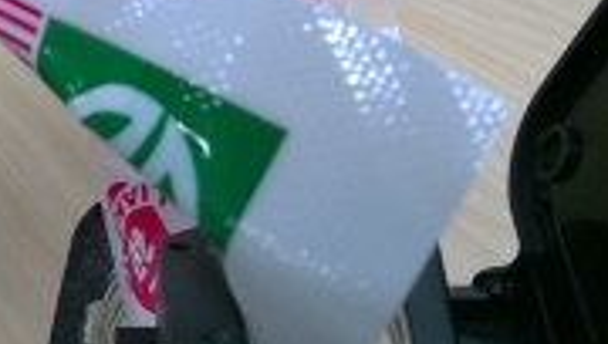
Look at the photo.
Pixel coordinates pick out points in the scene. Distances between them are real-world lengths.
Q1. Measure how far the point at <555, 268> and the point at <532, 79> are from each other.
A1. About 7.8 inches apart.

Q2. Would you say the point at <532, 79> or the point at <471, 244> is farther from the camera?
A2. The farther one is the point at <532, 79>.

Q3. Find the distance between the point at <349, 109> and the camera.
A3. 2.6 inches.

